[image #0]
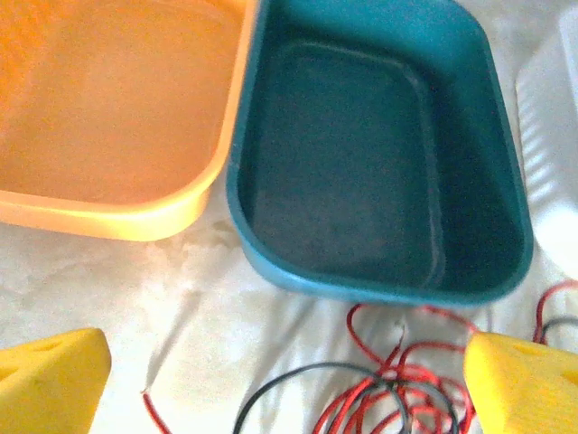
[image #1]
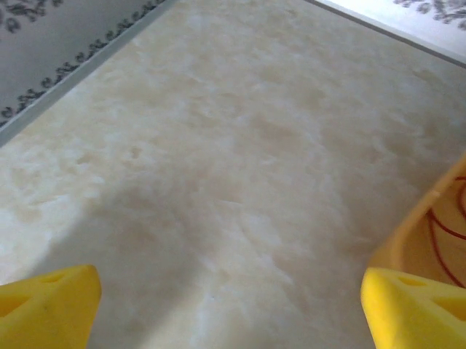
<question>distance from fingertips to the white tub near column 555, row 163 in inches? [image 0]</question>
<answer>about 10.3 inches</answer>
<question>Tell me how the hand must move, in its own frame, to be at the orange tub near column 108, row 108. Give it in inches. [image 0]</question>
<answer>left: 4.9 inches / up: 1.3 inches / forward: 7.3 inches</answer>
